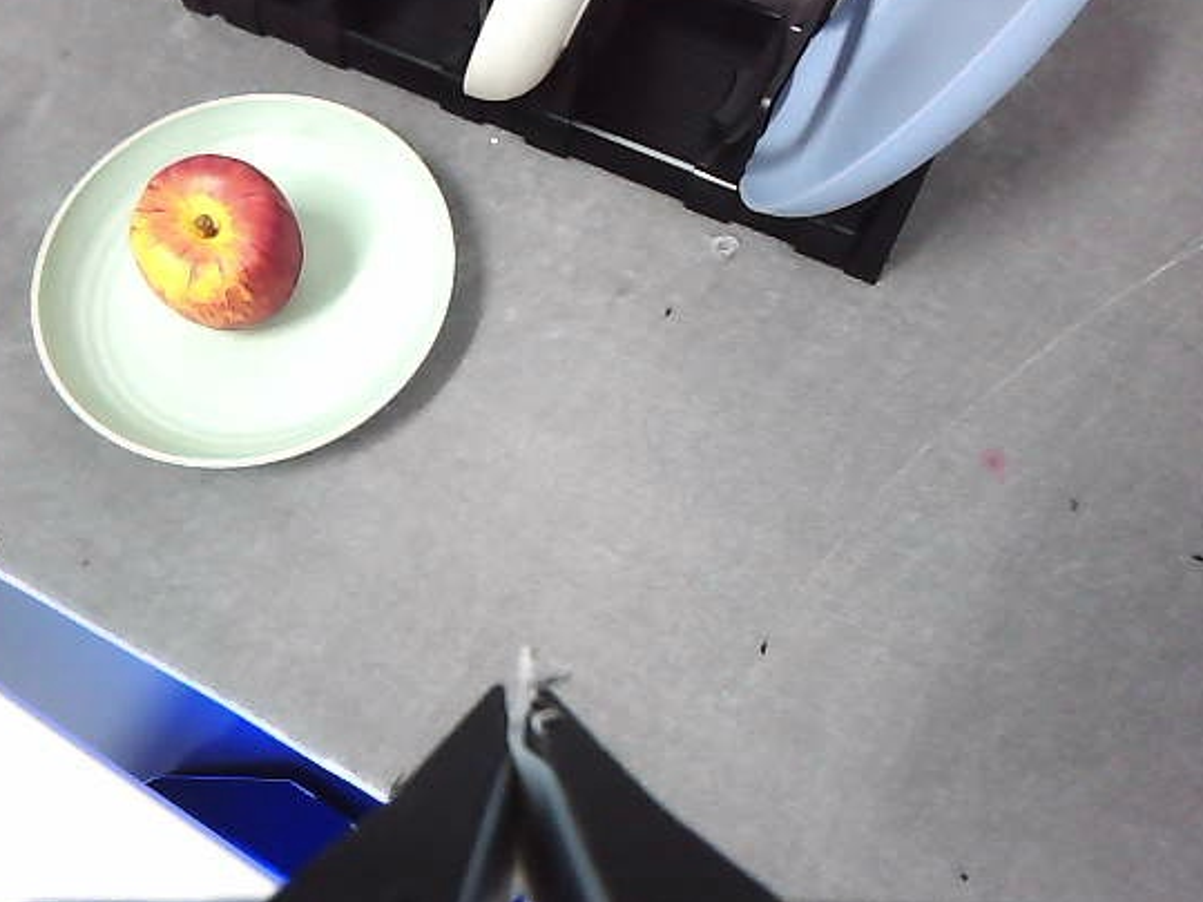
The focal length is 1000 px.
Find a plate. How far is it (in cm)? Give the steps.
Location: (349, 298)
Opposite edges: (32, 281), (454, 281)
Size in the image = 454 − 32 = 422 px
True size ≈ 19.9 cm
Depth = focal length × true size ÷ size in the image = 1000 × 19.9 ÷ 422 = 47.2 cm
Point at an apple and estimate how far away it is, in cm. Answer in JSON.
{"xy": [215, 240], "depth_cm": 43.1}
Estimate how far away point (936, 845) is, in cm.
39.6
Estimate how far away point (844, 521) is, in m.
0.44
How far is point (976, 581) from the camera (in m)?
0.43
